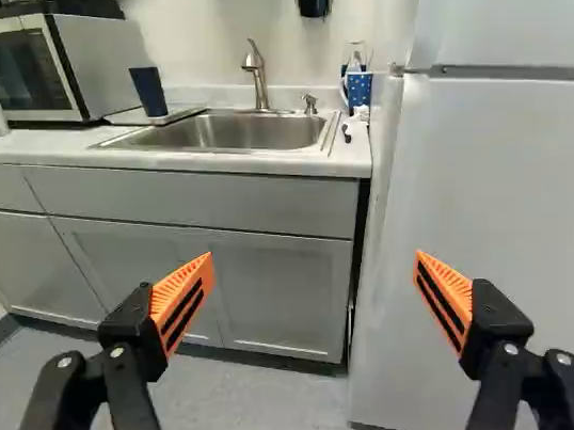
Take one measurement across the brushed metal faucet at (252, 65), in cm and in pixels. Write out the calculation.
Real span: about 26.4 cm
Opposite edges: (249, 38), (258, 109)
Apparent span = sqrt((258 - 249)^2 + (109 - 38)^2) = 72 px
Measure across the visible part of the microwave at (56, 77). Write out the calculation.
Real span: about 30.4 cm
Opposite edges: (56, 14), (56, 121)
Apparent span = 121 - 14 = 107 px
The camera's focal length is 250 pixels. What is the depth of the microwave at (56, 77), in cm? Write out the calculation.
Depth = focal length * real span / apparent span = 250 * 30.4 / 107 = 71.0 cm
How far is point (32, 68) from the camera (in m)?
0.72
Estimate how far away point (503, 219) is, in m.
0.39
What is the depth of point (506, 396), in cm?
8.7
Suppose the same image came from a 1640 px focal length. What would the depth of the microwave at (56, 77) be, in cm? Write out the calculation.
Depth = focal length * real span / apparent span = 1640 * 30.4 / 107 = 465.9 cm
